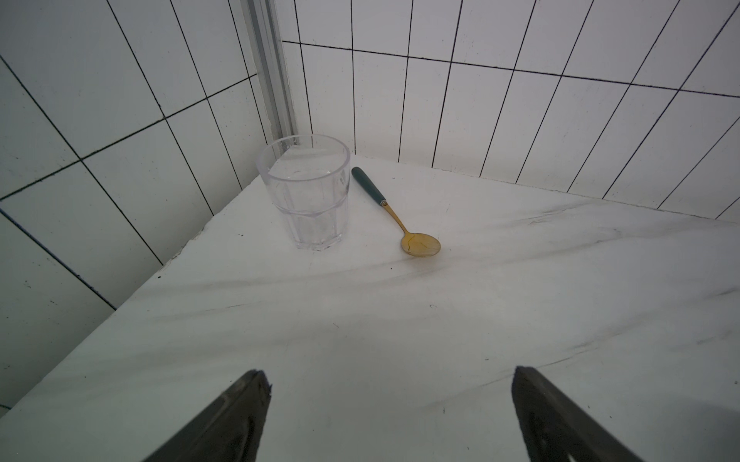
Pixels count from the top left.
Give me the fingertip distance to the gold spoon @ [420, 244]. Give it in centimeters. 19 centimeters
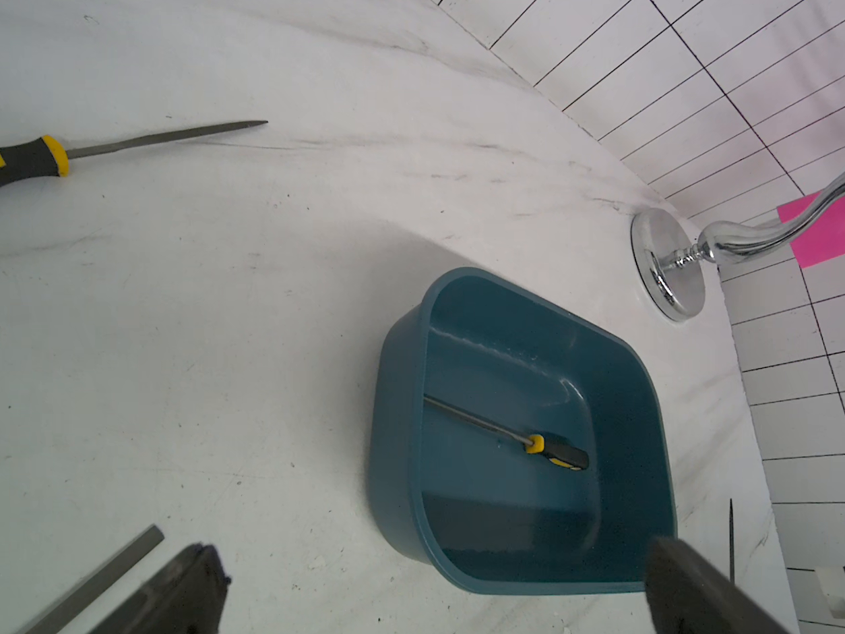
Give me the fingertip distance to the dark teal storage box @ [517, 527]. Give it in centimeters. 26 centimeters
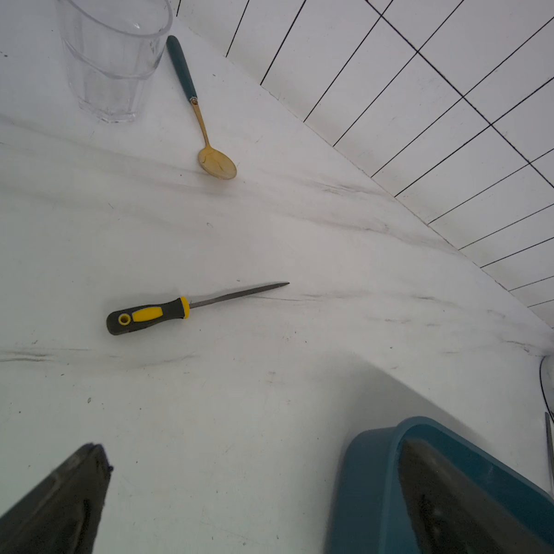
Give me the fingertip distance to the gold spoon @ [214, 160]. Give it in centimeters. 28 centimeters
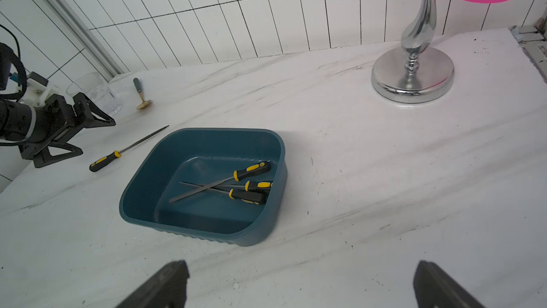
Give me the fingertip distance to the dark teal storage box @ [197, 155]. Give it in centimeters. 41 centimeters
